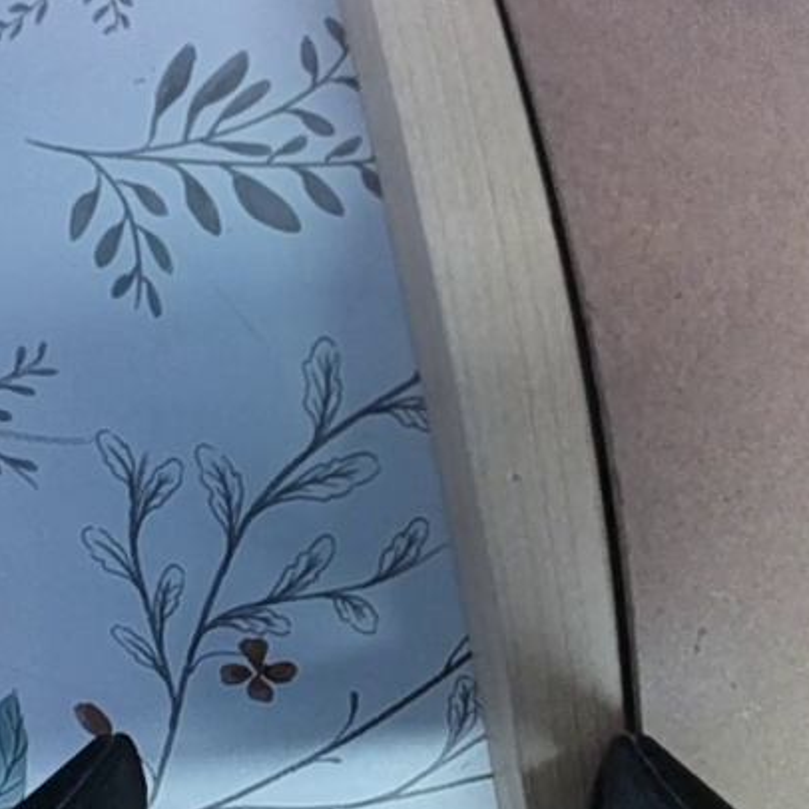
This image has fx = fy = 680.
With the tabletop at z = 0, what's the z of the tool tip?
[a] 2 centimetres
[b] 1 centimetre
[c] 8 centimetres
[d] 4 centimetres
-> [a] 2 centimetres
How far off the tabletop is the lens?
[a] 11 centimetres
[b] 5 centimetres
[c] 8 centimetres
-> [a] 11 centimetres
